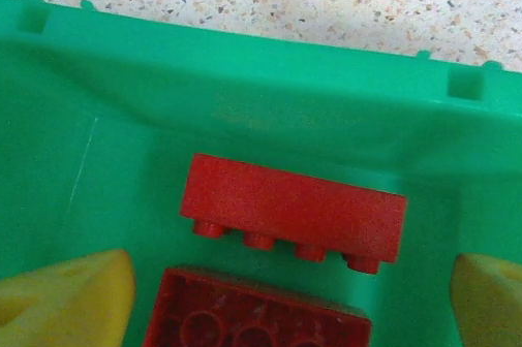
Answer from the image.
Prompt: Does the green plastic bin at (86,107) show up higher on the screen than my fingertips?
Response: Yes.

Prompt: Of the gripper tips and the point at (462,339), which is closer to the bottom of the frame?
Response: The point at (462,339) is closer to the bottom edge than the gripper tips.

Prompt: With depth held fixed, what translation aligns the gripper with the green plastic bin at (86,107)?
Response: Move the gripper 0.074 m left and 0.014 m up.

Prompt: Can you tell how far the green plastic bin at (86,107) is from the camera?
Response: About 0.144 m from the camera.

